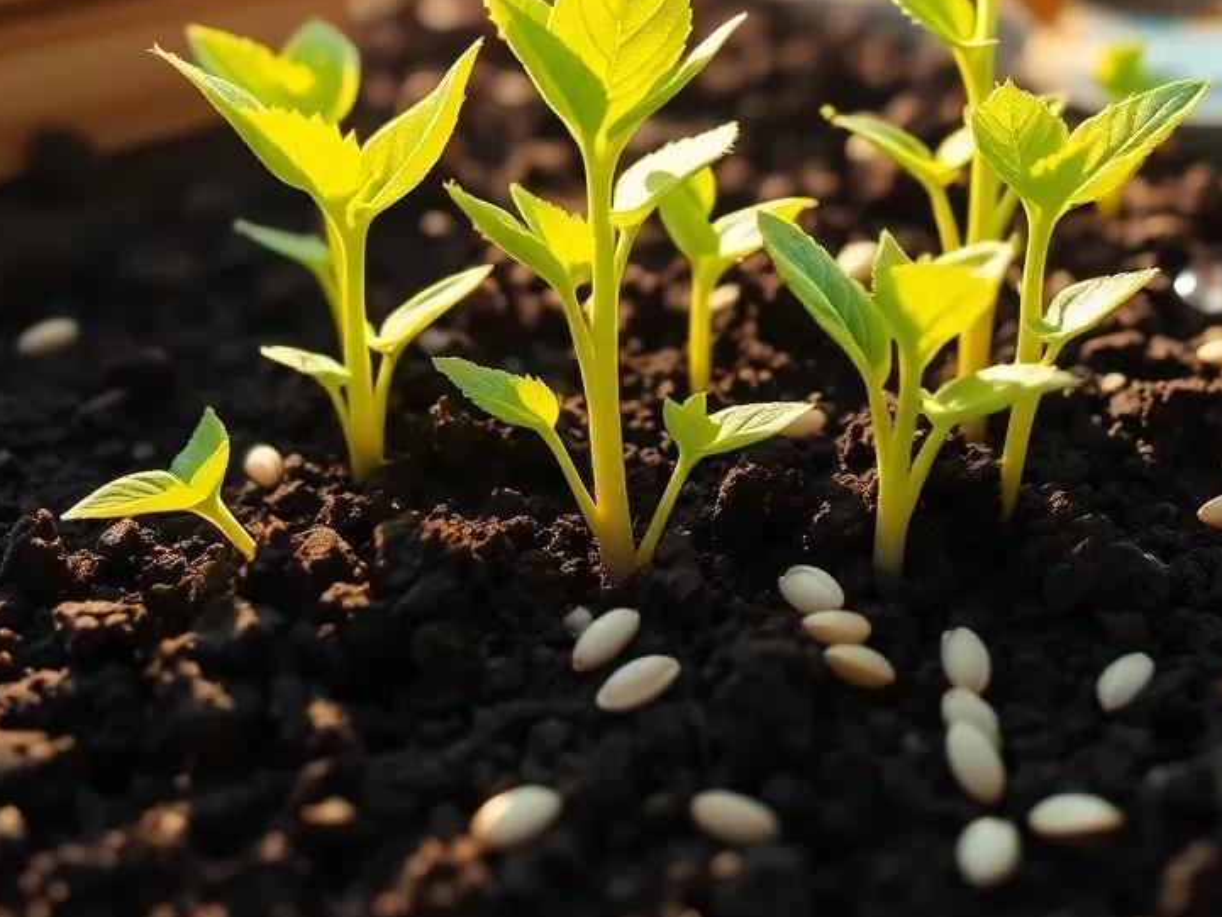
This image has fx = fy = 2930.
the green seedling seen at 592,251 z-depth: 0.534 m
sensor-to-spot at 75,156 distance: 0.739 m
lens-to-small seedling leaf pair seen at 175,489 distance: 0.517 m
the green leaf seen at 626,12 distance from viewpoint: 0.515 m
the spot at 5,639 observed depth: 0.533 m
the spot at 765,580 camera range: 0.539 m
